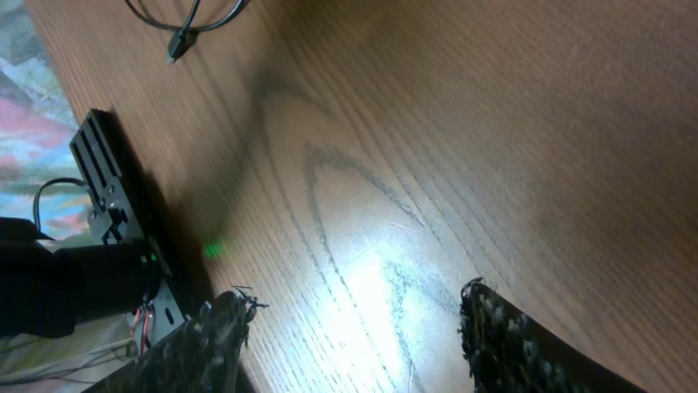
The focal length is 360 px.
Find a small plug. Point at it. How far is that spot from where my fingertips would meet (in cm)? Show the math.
Where the fingertips would meet: at (344, 324), depth ≈ 9.5 cm
Small plug: at (182, 39), depth ≈ 34.9 cm
Ahead = object depth - fingertip depth = 34.9 - 9.5 = 25.4 cm
Right of the fingertips ≈ -16.2 cm
Down from the fingertips ≈ -18.9 cm
Distance = √(ahead² + right² + down²) = √(25.4² + (-16.2)² + (-18.9)²) = 35.6 cm
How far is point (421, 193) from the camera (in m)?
0.23
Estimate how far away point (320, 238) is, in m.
0.27
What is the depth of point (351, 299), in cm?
25.4
